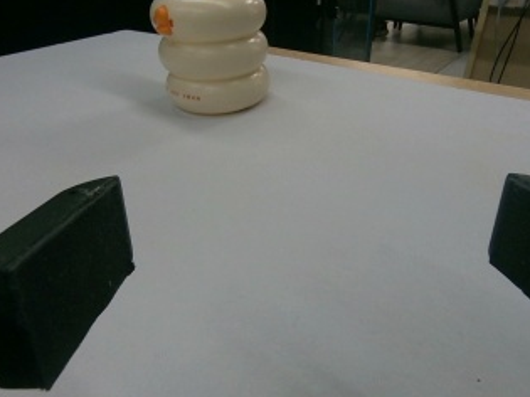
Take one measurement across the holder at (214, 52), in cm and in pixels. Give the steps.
Physical span ~ 9.5 cm
Edge pixels: (159, 53), (265, 53)
Apparent span = 265 - 159 = 106 px
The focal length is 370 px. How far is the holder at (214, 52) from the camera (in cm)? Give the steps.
Depth = focal length * physical span / apparent span = 370 * 9.5 / 106 = 33.2 cm
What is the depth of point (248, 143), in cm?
29.9
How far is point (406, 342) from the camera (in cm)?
15.1
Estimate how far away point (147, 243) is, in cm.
20.6
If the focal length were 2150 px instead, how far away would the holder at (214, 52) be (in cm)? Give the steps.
Depth = focal length * physical span / apparent span = 2150 * 9.5 / 106 = 192.7 cm
